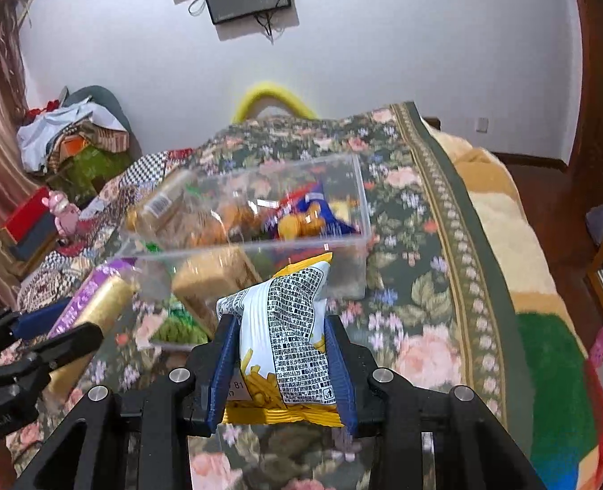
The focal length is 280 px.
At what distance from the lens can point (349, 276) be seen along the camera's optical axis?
0.732ft

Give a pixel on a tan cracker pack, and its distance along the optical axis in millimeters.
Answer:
(215, 273), 183 millimeters

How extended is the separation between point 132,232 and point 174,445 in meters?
0.262

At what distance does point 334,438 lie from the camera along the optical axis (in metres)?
0.147

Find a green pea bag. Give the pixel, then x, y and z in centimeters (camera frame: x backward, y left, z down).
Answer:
(172, 331), at (-21.5, 11.2, 7.6)

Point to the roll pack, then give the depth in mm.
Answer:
[99, 300], 127 mm

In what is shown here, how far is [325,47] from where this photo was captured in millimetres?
1118

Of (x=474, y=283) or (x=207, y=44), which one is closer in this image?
(x=474, y=283)

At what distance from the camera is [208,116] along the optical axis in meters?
1.388

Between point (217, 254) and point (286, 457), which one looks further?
point (217, 254)

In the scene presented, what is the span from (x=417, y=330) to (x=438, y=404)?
15.0 centimetres

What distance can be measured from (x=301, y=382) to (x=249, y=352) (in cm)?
2.3

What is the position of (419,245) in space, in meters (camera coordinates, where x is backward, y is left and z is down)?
(-0.272, -0.124, 0.000)

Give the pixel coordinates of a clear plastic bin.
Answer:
(331, 243)

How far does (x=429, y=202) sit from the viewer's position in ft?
1.048

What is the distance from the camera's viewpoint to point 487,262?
9.07 inches

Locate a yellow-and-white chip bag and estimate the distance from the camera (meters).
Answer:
(286, 340), 0.097 meters

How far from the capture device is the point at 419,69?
3.760ft

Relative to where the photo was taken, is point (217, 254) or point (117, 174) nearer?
point (217, 254)

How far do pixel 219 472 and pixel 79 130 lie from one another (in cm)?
168.5

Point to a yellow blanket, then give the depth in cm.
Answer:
(505,229), 27.4 cm

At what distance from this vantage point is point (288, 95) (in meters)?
1.304

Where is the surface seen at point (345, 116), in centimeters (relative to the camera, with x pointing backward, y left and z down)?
(-138.1, -25.1, -70.1)
